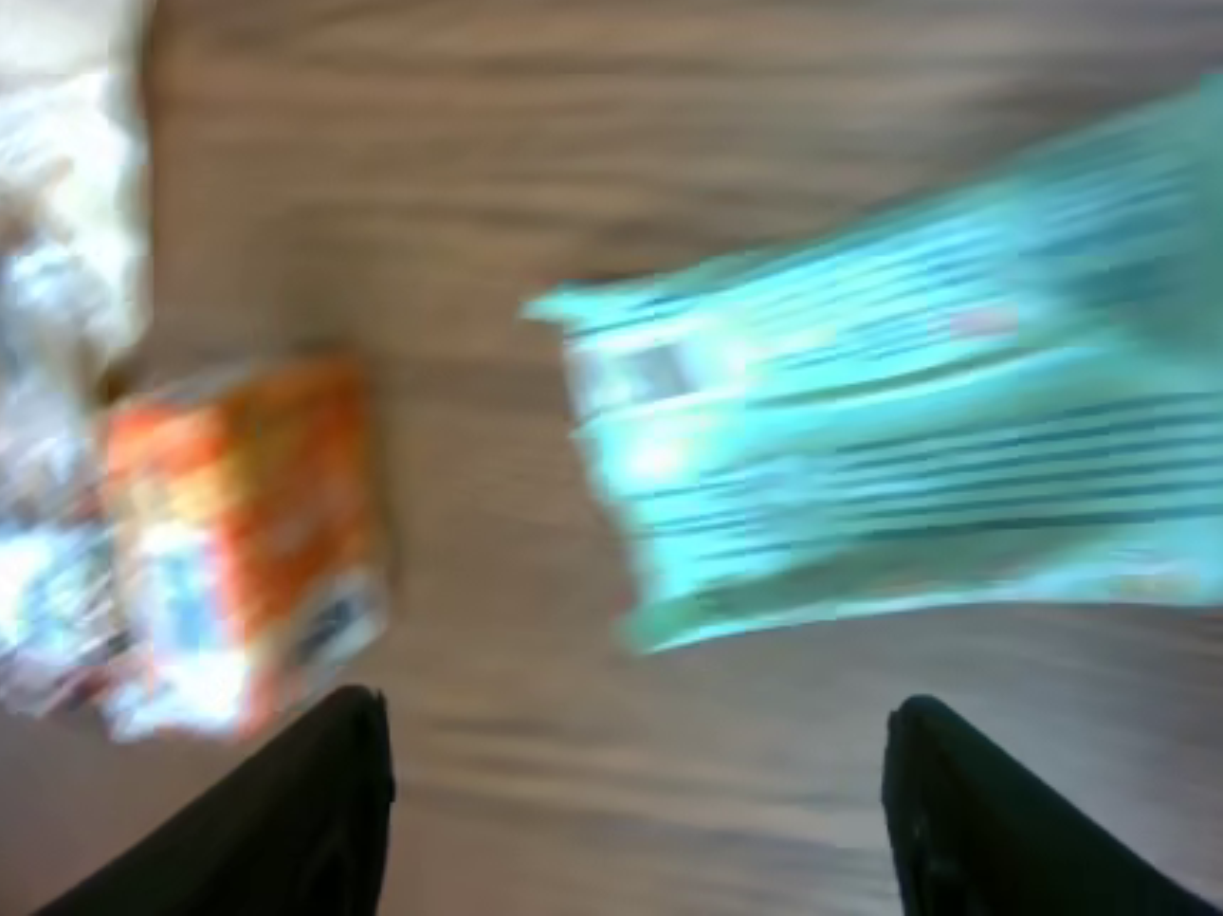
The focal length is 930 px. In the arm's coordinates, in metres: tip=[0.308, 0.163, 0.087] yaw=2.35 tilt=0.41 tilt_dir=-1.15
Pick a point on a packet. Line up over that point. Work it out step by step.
Packet: at (979, 402)
Going straight down, the gripper lands at: (822, 467)
Gap right in the picture ≈ 0.027 m
Gap up in the picture ≈ 0.016 m
Picture right, in the arm's axes = (cos(yaw), sin(yaw)) = (cos(2.35), sin(2.35)) = (-0.703, 0.711)
Picture up, in the arm's axes = (-sin(yaw), cos(yaw)) = (-0.711, -0.703)
Move = gap right × picture right + gap up × picture up = 0.027 × (-0.703, 0.711) + 0.016 × (-0.711, -0.703) = (-0.030, 0.008) m
New position = tip + move = (0.308, 0.163) + (-0.030, 0.008) = (0.278, 0.171) m
Distance to move = √((-0.030)² + 0.008²) = 0.031 m
Lined up to begin with (within 0.02 m)? 0.031 ≥ 0.02, so no
